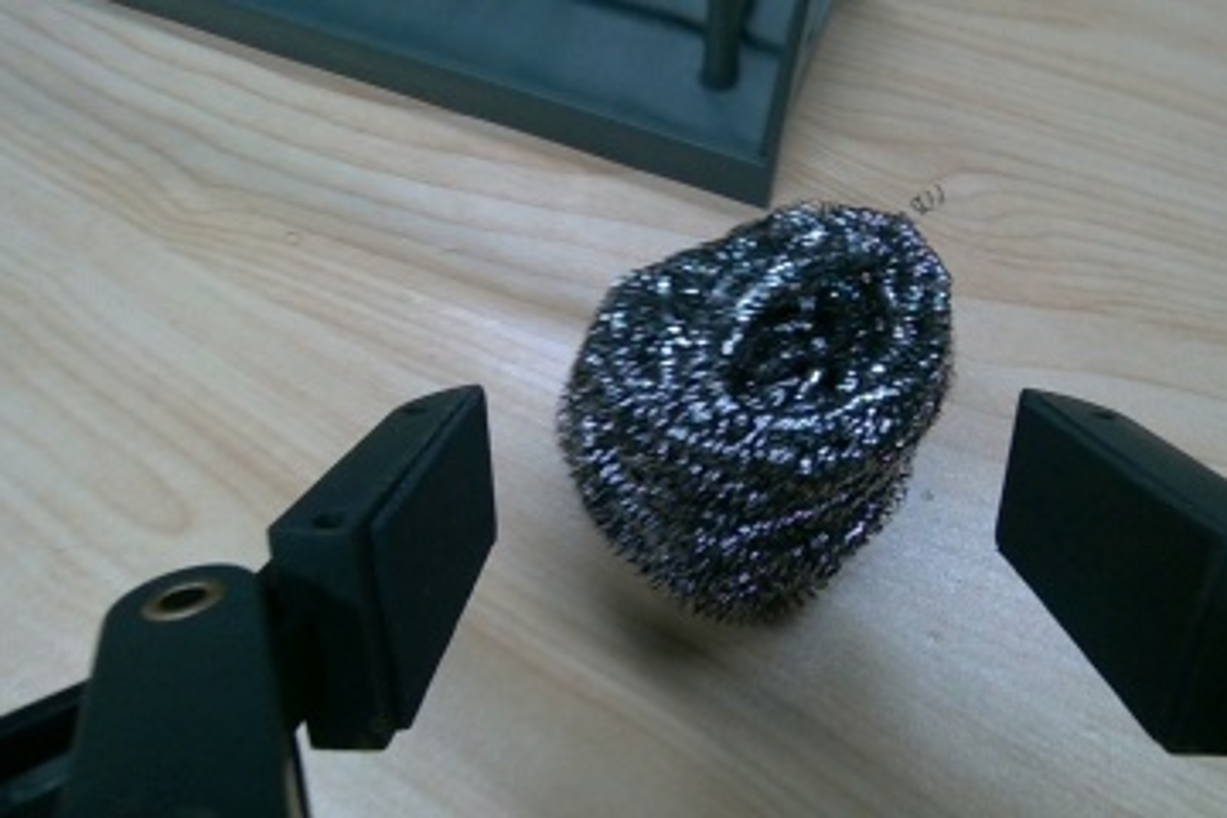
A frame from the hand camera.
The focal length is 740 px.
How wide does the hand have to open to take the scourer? 0.066 m
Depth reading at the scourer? 0.099 m
